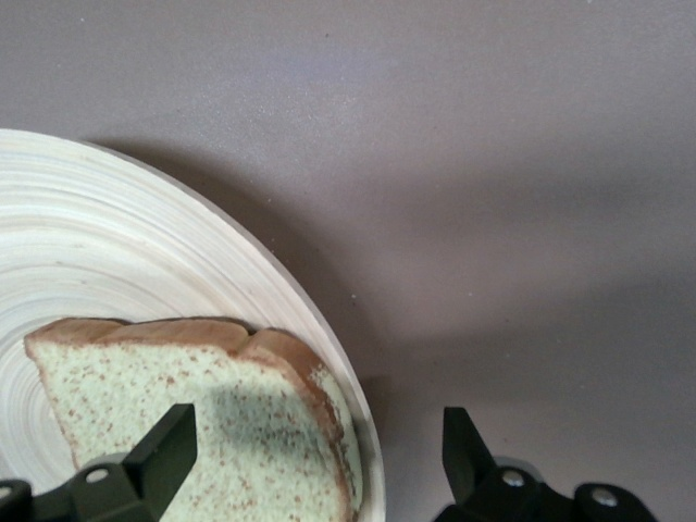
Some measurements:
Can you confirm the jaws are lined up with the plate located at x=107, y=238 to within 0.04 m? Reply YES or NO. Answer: NO
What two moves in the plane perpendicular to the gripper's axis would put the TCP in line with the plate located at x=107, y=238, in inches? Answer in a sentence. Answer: In the tool frame, pointing the fingers straight at the plate located at x=107, y=238 calls for a shift of 3.5 in left and 2.7 in up.
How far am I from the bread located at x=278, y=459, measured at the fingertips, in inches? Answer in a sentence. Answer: The gap between the jaw tips and the bread located at x=278, y=459 is about 1.0 in.
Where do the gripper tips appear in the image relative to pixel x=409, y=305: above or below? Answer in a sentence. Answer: In the image, the gripper tips are below pixel x=409, y=305.
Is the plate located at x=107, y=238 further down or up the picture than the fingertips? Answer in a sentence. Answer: In the picture, the plate located at x=107, y=238 appears further up.
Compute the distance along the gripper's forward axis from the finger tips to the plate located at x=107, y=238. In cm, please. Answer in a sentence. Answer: To be level with the plate located at x=107, y=238, the gripper must still advance 1.6 cm.
